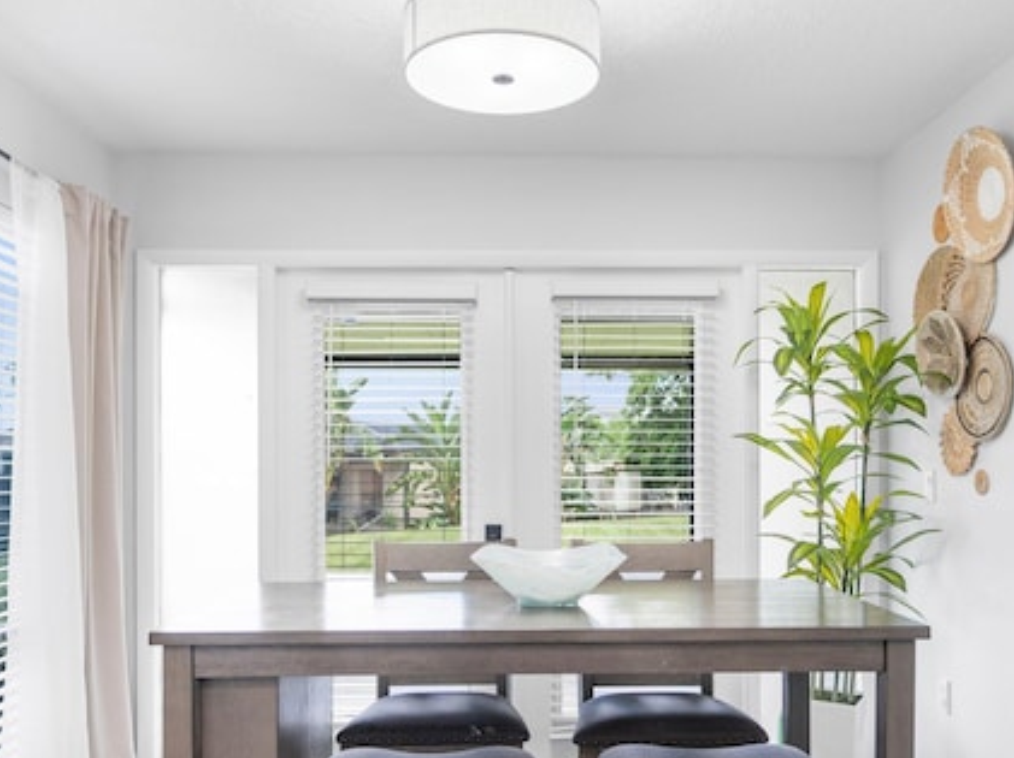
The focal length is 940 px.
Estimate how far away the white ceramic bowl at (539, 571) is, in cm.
209.4
